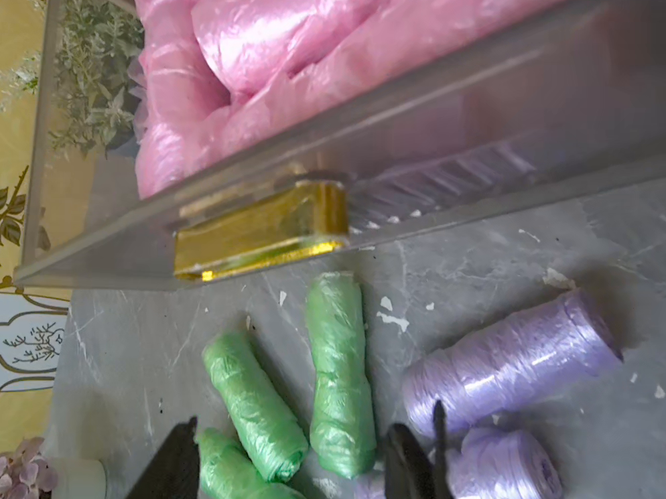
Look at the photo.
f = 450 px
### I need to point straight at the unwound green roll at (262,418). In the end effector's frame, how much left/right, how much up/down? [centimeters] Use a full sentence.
The sideways and vertical offset from the gripper's axis to the unwound green roll at (262,418) is 1.3 centimeters left and 17.6 centimeters down.

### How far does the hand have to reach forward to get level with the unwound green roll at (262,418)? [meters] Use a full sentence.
The gripper's remaining advance to be level with the unwound green roll at (262,418) is 0.146 meters.

